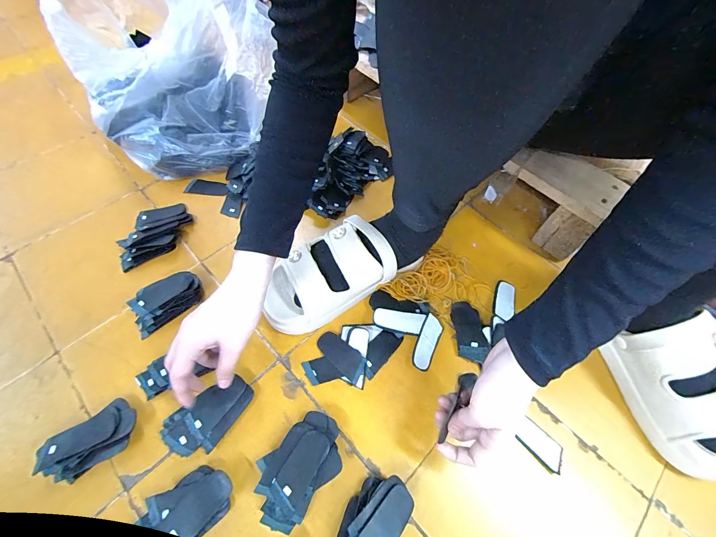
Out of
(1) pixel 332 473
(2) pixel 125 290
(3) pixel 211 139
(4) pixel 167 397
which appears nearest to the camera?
(1) pixel 332 473

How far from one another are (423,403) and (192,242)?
413 mm

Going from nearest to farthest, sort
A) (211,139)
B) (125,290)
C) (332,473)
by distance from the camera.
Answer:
1. (332,473)
2. (125,290)
3. (211,139)

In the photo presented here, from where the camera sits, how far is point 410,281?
463 millimetres

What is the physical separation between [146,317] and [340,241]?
10.70 inches

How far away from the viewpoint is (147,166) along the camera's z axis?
535mm

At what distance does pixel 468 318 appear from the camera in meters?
0.44

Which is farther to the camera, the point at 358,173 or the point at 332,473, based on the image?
the point at 358,173

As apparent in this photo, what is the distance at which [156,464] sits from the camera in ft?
1.16

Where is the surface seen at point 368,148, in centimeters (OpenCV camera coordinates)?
(1.9, -22.0, 58.2)

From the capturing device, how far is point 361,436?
0.37 metres

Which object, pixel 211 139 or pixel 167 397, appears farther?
pixel 211 139

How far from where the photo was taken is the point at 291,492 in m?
0.32

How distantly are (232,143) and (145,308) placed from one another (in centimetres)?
30.1

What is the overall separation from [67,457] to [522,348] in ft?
1.53

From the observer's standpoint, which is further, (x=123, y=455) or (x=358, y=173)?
(x=358, y=173)

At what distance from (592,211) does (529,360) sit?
0.28 metres

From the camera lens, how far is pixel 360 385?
0.40m

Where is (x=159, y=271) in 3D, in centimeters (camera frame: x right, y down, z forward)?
(-29.5, 0.4, 47.2)

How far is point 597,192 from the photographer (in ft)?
1.46

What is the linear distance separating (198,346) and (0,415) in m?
0.28

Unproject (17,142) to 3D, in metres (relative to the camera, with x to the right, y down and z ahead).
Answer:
(-0.685, -0.254, 0.639)

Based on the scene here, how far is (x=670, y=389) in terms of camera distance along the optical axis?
35.2 centimetres
